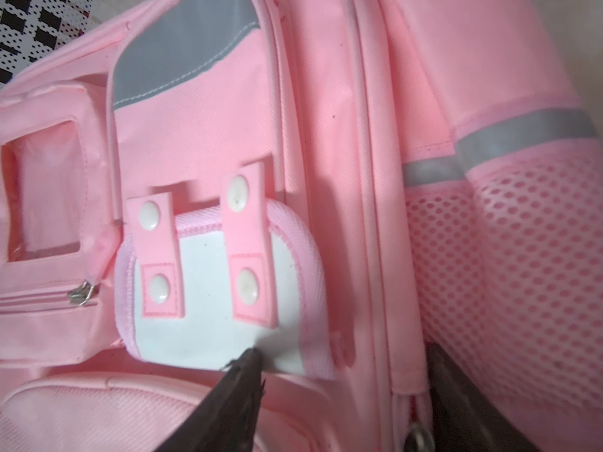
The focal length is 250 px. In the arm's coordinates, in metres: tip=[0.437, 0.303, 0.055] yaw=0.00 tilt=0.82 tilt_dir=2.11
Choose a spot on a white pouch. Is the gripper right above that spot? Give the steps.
White pouch: pixel (210, 312)
Going straight down, the gripper lands at: (337, 368)
Offset right in the image ≈ -0.050 m
Offset up in the image ≈ 0.017 m
Image right, in the arm's axes = (cos(yaw), sin(yaw)) = (cos(0.00), sin(0.00)) = (1.000, 0.000)
Image up, in the arm's axes = (-sin(yaw), cos(yaw)) = (0.000, 1.000)
Move = offset right × image right + offset up × image up = -0.050 × (1.000, 0.000) + 0.017 × (0.000, 1.000) = (-0.050, 0.017) m
Goal = tip + move = (0.437, 0.303) + (-0.050, 0.017) = (0.387, 0.320) m
Distance to move = √((-0.050)² + 0.017²) = 0.053 m
Lined up (within 0.02 m)? 0.053 ≥ 0.02, so no
